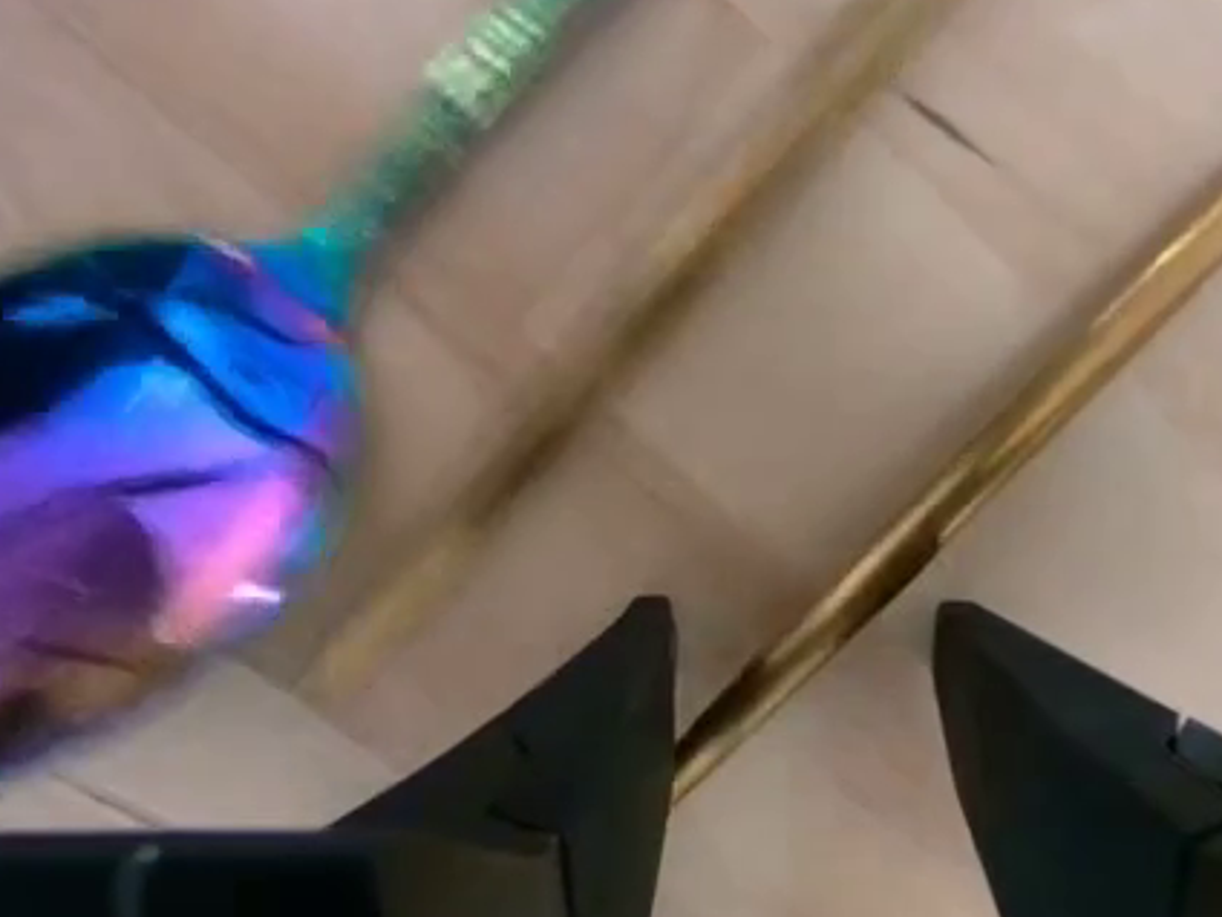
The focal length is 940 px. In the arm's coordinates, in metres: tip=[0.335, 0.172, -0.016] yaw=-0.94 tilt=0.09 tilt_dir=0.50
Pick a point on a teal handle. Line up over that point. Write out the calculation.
Teal handle: at (482, 76)
Where the gripper would land: (825, 634)
Error right in the picture ≈ -0.034 m
Error up in the picture ≈ 0.060 m
Picture right, in the arm's axes = (cos(yaw), sin(yaw)) = (cos(-0.94), sin(-0.94)) = (0.590, -0.808)
Picture up, in the arm's axes = (-sin(yaw), cos(yaw)) = (0.808, 0.590)
Move = error right · picture right + error up · picture up = -0.034 · (0.590, -0.808) + 0.060 · (0.808, 0.590) = (0.028, 0.063) m
Target = tip + move = (0.335, 0.172) + (0.028, 0.063) = (0.363, 0.235) m
Distance to move = √(0.028² + 0.063²) = 0.069 m
Lined up before moving (within 0.02 m)? 0.069 ≥ 0.02, so no
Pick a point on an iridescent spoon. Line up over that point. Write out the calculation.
Iridescent spoon: at (168, 457)
Where the gripper would land: (825, 634)
Error right in the picture ≈ -0.065 m
Error up in the picture ≈ 0.024 m
Picture right, in the arm's axes = (cos(yaw), sin(yaw)) = (cos(-0.94), sin(-0.94)) = (0.590, -0.808)
Picture up, in the arm's axes = (-sin(yaw), cos(yaw)) = (0.808, 0.590)
Move = error right · picture right + error up · picture up = -0.065 · (0.590, -0.808) + 0.024 · (0.808, 0.590) = (-0.019, 0.067) m
Target = tip + move = (0.335, 0.172) + (-0.019, 0.067) = (0.316, 0.239) m
Distance to move = √((-0.019)² + 0.067²) = 0.070 m
Lined up before moving (within 0.02 m)? 0.070 ≥ 0.02, so no
